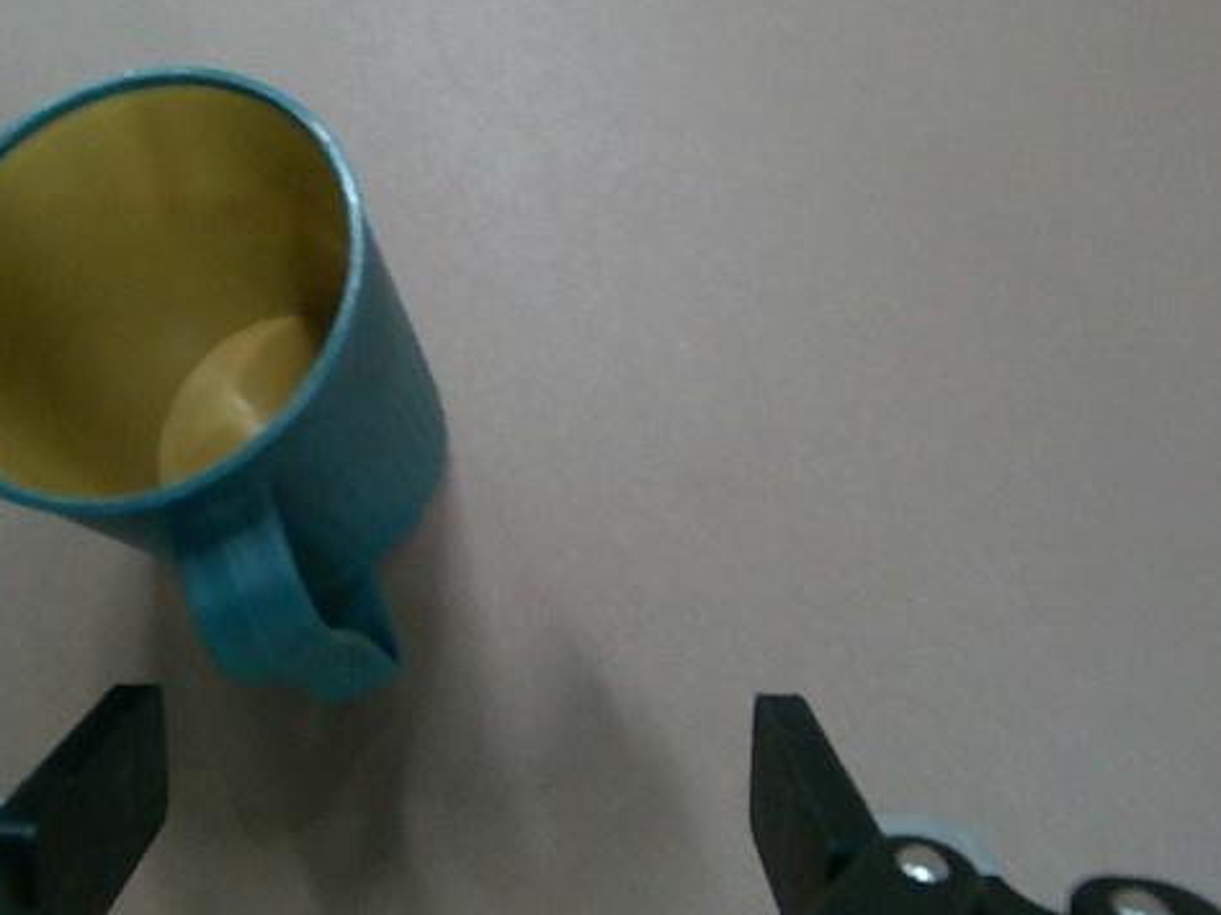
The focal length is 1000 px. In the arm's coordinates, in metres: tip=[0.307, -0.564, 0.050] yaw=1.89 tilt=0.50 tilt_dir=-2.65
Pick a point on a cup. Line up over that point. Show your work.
Cup: at (158, 346)
Where the gripper would land: (504, 759)
Gap right in the image ≈ -0.081 m
Gap up in the image ≈ 0.093 m
Image right, in the arm's axes = (cos(yaw), sin(yaw)) = (cos(1.89), sin(1.89)) = (-0.314, 0.949)
Image up, in the arm's axes = (-sin(yaw), cos(yaw)) = (-0.949, -0.314)
Move = gap right × image right + gap up × image up = -0.081 × (-0.314, 0.949) + 0.093 × (-0.949, -0.314) = (-0.063, -0.106) m
Goal = tip + move = (0.307, -0.564) + (-0.063, -0.106) = (0.244, -0.670) m
Distance to move = √((-0.063)² + (-0.106)²) = 0.123 m
Already lined up (within 0.02 m)? 0.123 ≥ 0.02, so no
